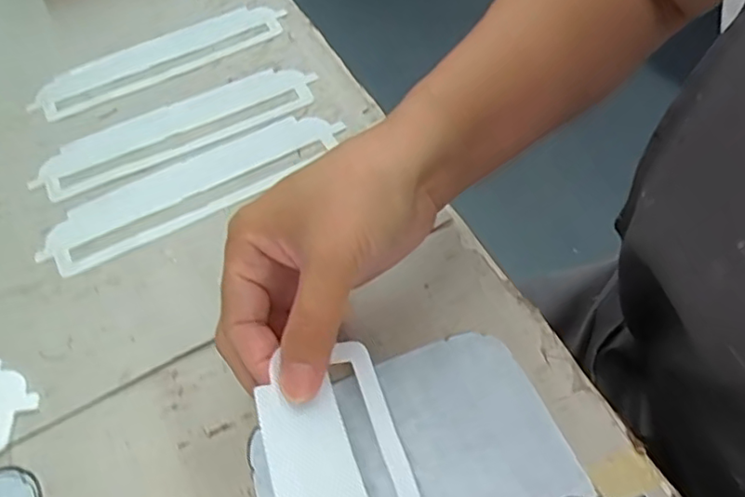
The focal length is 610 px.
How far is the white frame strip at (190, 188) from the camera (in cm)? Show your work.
Endpoints: (36, 260), (344, 126)
Real span: about 20.3 cm
Span in pixels = sqrt((344 - 36)^2 + (260 - 126)^2) = 336 px
Distance from the camera = focal length * real span / span in pixels = 610 * 20.3 / 336 = 36.9 cm
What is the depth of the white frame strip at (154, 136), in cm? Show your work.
Endpoints: (29, 186), (314, 78)
Real span: about 20.3 cm
Span in pixels = sqrt((314 - 29)^2 + (186 - 78)^2) = 305 px
Distance from the camera = focal length * real span / span in pixels = 610 * 20.3 / 305 = 40.6 cm
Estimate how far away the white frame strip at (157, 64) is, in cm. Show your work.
Endpoints: (28, 108), (286, 13)
Real span: about 20.1 cm
Span in pixels = sqrt((286 - 28)^2 + (108 - 13)^2) = 275 px
Distance from the camera = focal length * real span / span in pixels = 610 * 20.1 / 275 = 44.6 cm
